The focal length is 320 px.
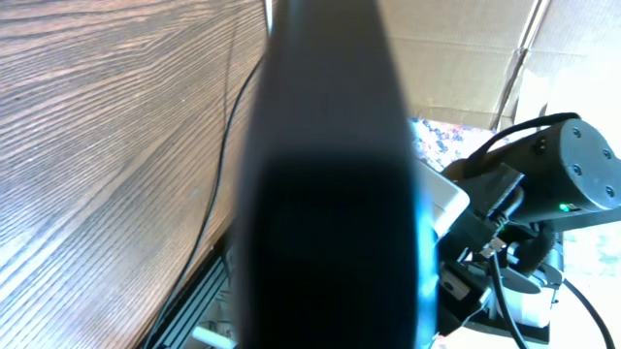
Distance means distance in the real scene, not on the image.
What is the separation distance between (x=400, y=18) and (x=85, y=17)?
69.9cm

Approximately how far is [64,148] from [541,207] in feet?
1.114

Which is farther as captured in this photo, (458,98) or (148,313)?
(458,98)

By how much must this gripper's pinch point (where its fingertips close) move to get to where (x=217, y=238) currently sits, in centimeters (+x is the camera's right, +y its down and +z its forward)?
(-14.0, 6.3, 38.1)

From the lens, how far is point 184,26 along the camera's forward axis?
324mm

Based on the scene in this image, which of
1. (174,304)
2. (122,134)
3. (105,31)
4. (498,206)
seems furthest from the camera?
(174,304)

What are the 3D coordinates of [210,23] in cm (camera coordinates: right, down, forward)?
(-11.5, -17.3, 35.7)

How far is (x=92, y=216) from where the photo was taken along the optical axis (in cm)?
27.4

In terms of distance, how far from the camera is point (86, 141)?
25.3 cm

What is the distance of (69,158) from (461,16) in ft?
2.615

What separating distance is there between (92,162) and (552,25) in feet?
2.876

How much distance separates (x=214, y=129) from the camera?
0.410m

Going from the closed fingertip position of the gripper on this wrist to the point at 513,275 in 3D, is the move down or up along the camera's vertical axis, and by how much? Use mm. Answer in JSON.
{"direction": "down", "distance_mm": 50}

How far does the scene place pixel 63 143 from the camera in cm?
23.7

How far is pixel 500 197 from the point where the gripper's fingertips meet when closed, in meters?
0.141

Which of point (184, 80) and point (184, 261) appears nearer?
point (184, 80)

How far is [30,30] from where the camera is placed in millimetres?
203

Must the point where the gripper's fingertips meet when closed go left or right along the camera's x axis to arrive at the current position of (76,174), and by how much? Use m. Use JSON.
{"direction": "left", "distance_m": 0.188}

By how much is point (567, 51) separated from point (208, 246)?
33.29 inches

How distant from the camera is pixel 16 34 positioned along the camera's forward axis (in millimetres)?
197

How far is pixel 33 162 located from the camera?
0.221 meters

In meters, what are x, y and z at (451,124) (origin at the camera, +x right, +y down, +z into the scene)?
(0.387, -0.140, 0.865)

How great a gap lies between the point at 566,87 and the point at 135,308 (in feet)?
3.116

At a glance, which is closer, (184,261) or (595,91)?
(184,261)

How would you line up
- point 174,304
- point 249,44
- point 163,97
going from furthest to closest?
point 249,44 → point 174,304 → point 163,97

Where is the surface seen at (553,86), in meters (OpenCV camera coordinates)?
(0.575, -0.210, 0.739)

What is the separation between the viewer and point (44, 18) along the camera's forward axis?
0.209 m
